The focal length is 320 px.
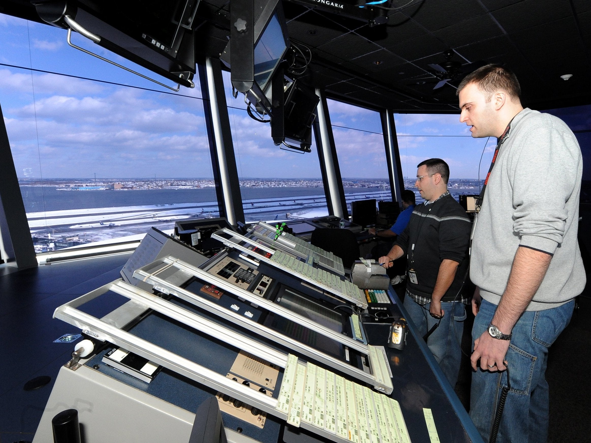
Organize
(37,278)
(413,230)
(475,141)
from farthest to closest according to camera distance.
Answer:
(475,141) > (37,278) > (413,230)

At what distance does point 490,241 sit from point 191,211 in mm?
4047

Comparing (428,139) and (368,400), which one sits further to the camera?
(428,139)

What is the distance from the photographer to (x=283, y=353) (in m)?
0.90

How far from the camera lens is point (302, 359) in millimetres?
942

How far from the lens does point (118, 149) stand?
12.9 ft

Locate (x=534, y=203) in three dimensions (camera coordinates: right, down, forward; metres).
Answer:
(0.77, -0.06, 1.04)

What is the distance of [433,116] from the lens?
7.98 m

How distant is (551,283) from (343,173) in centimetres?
549

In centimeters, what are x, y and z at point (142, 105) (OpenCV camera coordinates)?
(-194, -147, 410)

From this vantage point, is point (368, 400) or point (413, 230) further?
point (413, 230)

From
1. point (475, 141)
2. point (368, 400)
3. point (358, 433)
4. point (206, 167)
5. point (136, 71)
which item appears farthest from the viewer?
point (475, 141)

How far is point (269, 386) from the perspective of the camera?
2.77ft

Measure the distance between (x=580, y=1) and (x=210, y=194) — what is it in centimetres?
460

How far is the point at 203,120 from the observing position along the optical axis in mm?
4406

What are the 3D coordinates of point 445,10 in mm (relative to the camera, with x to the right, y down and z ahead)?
(1561, -2203, 3373)

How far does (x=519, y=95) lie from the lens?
4.17ft

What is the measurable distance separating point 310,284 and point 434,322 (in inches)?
36.5

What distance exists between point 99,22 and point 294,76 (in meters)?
2.37

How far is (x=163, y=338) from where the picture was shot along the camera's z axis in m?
0.86

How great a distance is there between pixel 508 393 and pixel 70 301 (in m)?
1.43

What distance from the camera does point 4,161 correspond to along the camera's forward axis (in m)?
2.89

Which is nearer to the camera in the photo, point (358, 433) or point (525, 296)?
point (358, 433)
